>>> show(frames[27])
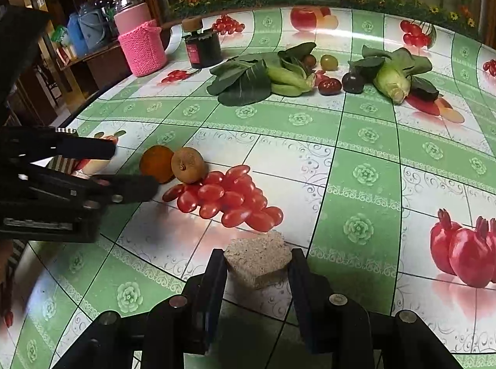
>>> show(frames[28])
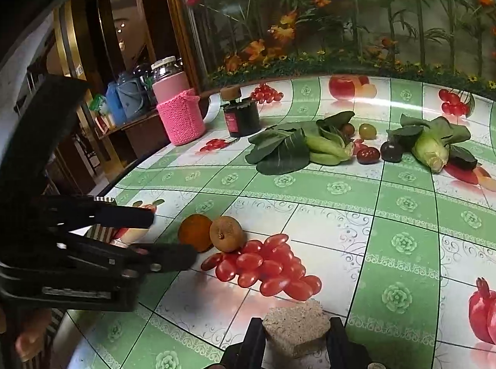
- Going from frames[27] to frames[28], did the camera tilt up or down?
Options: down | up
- up
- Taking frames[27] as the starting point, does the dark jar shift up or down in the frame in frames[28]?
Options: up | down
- down
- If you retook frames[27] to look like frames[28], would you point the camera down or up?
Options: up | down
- up
